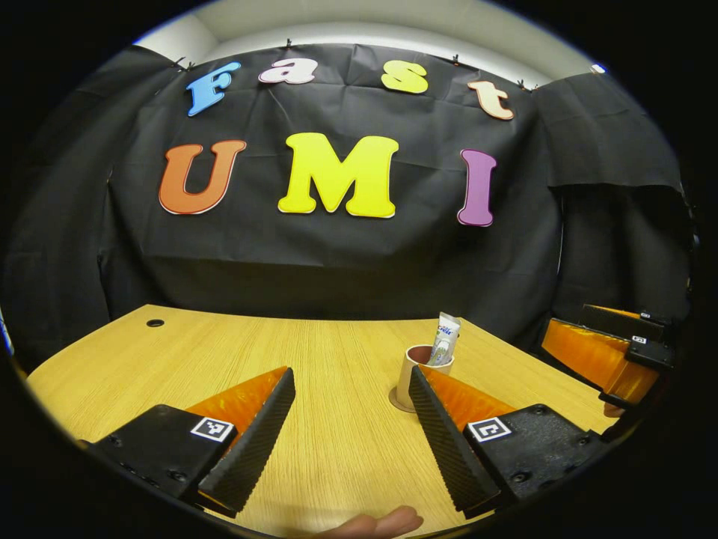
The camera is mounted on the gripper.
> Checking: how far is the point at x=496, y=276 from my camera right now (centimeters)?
71.0 centimeters
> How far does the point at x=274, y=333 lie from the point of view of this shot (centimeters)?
54.8 centimeters
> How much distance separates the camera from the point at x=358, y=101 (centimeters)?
63.3 centimeters
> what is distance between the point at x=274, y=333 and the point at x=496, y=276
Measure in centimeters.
71.1 centimeters
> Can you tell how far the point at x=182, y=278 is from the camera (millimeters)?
578 millimeters
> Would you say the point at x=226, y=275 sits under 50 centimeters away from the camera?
No
